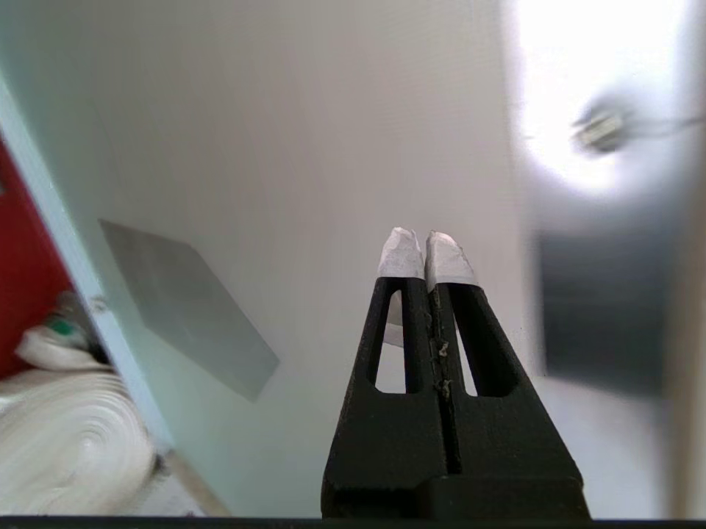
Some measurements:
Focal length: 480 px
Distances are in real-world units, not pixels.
Straight-line distance, the point at (8, 114) to the point at (227, 466)?
Answer:
0.435 m.
depth from camera for the point at (227, 466)
Answer:
0.570 m.
Less than 0.89 m between the lens and the rolled hose at (42, 449)?
Answer:
Yes.
In this picture, how far from the camera is the point at (8, 114)?
Answer:
0.475 m.
Distance of the point at (250, 462) from camera < 0.2 m?
Answer:
No.
